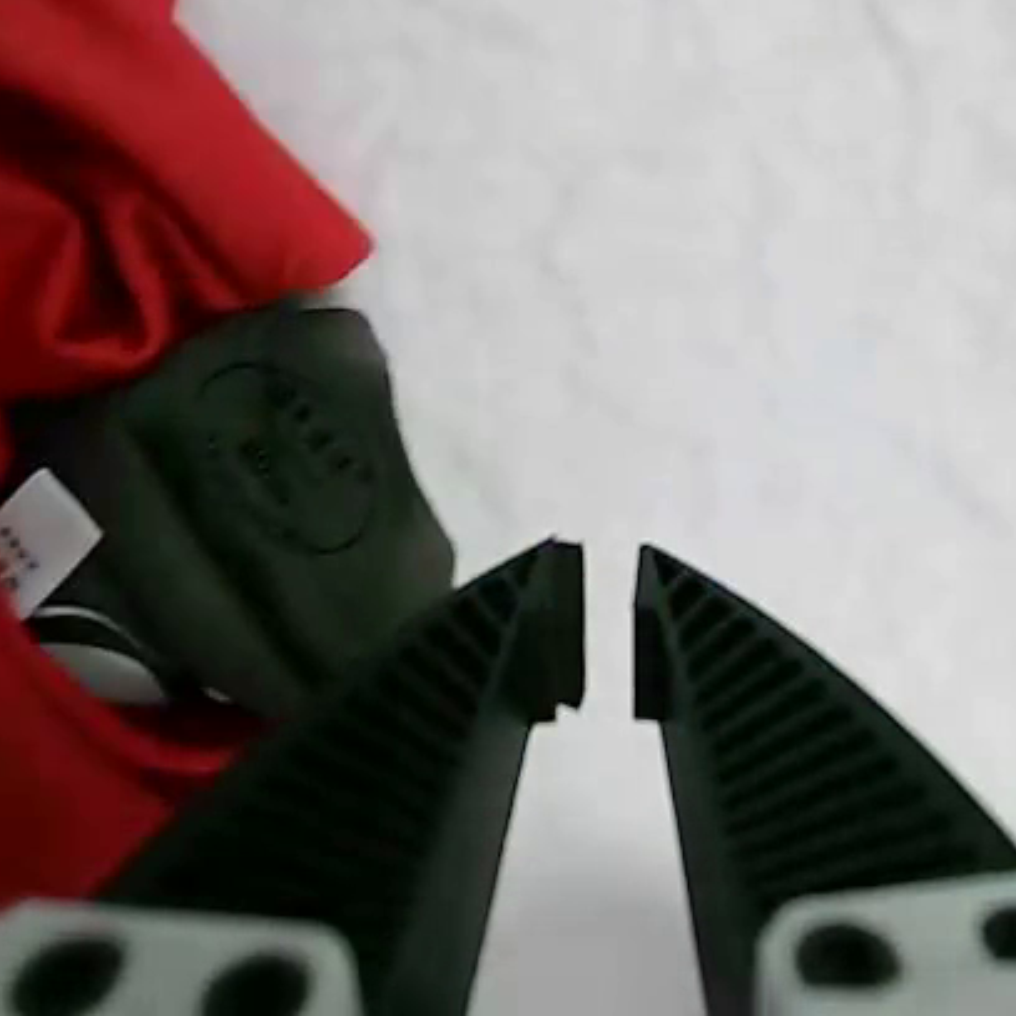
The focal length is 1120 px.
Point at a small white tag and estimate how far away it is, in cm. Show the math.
Pixel: (43, 531)
Edges: (0, 508), (66, 574)
Size in the image = sqrt((66 - 0)^2 + (574 - 508)^2) = 93 px
Real size ≈ 1.4 cm
Distance = focal length * real size / size in the image = 1120 * 1.4 / 93 = 16.9 cm
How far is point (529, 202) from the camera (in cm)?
19.6
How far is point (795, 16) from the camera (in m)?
0.185
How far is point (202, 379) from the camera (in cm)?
17.5
